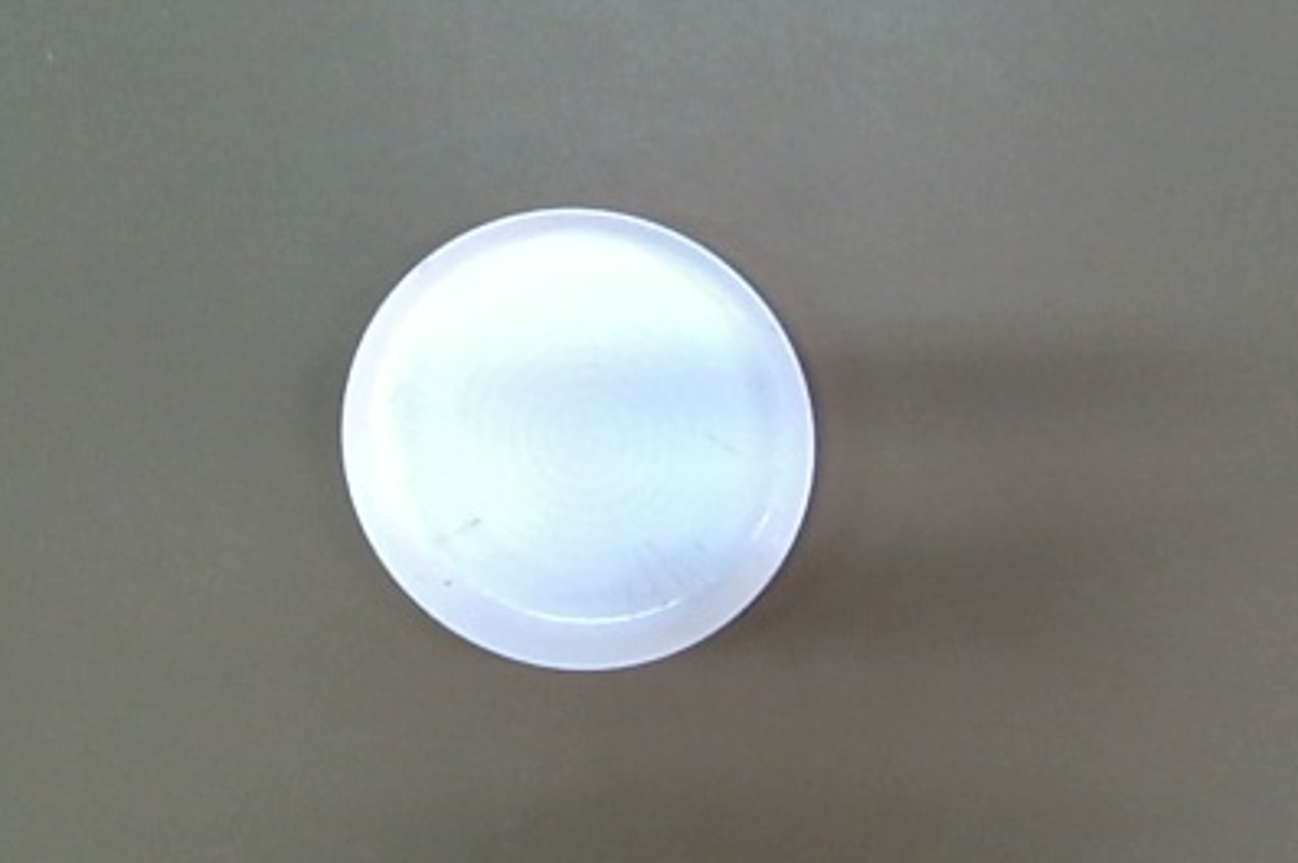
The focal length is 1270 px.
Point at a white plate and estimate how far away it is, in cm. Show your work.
Pixel: (577, 426)
Opposite edges: (344, 439), (812, 439)
Apparent span = 812 − 344 = 468 px
Actual span ≈ 18.4 cm
Depth = focal length × actual span ÷ apparent span = 1270 × 18.4 ÷ 468 = 49.9 cm
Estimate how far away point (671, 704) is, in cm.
53.8
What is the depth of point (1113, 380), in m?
0.51
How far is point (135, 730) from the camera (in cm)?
54.0
